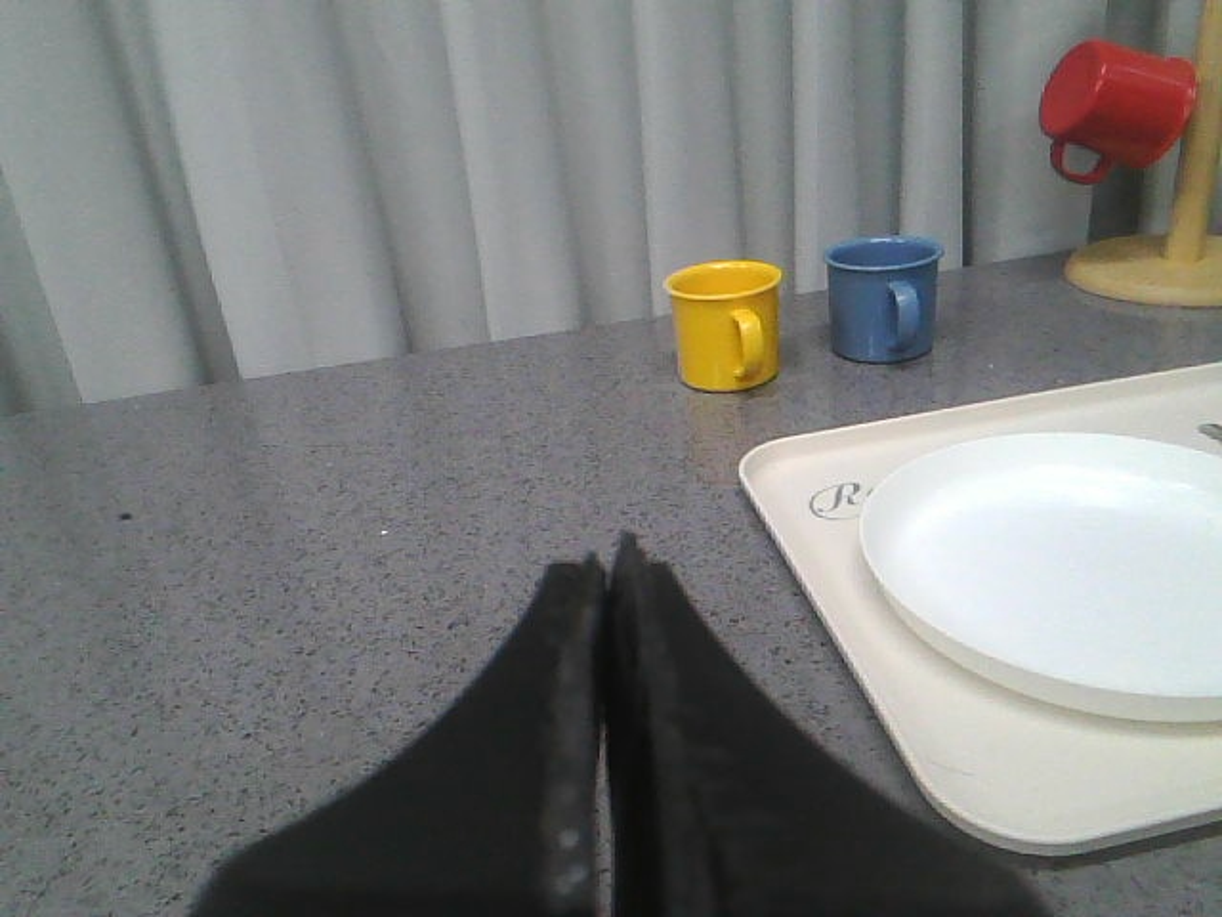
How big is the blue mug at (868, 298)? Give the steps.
Real size ≈ 6.8 cm
Edge pixels: (829, 298), (934, 298)
Size in the image = 934 − 829 = 105 px
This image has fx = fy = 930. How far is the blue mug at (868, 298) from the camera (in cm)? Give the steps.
Distance from the camera = focal length × real size / size in the image = 930 × 6.8 / 105 = 60.2 cm
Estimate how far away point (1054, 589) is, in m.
0.389
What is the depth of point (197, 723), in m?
0.378
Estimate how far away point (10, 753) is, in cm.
37.4
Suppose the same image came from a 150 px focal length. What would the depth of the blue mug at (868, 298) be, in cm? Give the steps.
Distance from the camera = focal length × real size / size in the image = 150 × 6.8 / 105 = 9.7 cm
